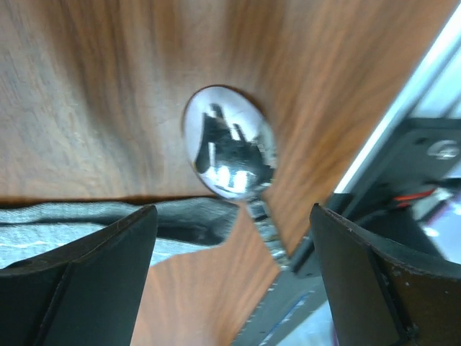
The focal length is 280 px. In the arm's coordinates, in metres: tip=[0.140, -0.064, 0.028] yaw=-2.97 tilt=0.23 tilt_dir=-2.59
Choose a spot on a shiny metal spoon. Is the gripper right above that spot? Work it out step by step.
Shiny metal spoon: at (229, 140)
Spot straight below the gripper: (230, 200)
Gap right in the image ≈ 0.000 m
Gap up in the image ≈ 0.037 m
Image right, in the arm's axes = (cos(yaw), sin(yaw)) = (cos(-2.97), sin(-2.97)) = (-0.985, -0.171)
Image up, in the arm's axes = (-sin(yaw), cos(yaw)) = (0.171, -0.985)
Move = gap right × image right + gap up × image up = 0.000 × (-0.985, -0.171) + 0.037 × (0.171, -0.985) = (0.006, -0.036) m
Goal = tip + move = (0.140, -0.064) + (0.006, -0.036) = (0.146, -0.100) m
Length of the move = √(0.006² + (-0.036)²) = 0.036 m
Lined up (within 0.02 m)? 0.036 ≥ 0.02, so no
